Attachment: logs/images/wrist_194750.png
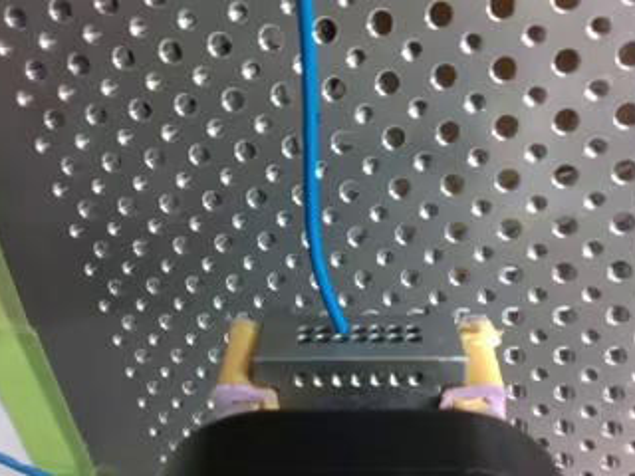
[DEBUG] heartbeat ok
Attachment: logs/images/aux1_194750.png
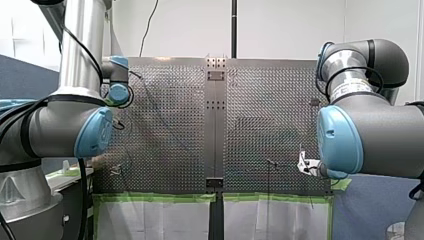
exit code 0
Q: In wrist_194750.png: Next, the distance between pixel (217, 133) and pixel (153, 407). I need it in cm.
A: 15.9 centimeters.
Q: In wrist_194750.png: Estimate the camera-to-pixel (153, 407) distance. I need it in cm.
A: 32.0 centimeters.
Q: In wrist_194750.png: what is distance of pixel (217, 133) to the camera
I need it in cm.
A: 24.2 centimeters.
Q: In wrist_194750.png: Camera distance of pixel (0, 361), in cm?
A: 33.2 centimeters.
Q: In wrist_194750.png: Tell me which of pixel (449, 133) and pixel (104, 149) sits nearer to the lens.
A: Pixel (449, 133).
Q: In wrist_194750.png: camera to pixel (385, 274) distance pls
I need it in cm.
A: 25.0 centimeters.
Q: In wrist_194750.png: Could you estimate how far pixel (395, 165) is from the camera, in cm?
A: 22.7 centimeters.
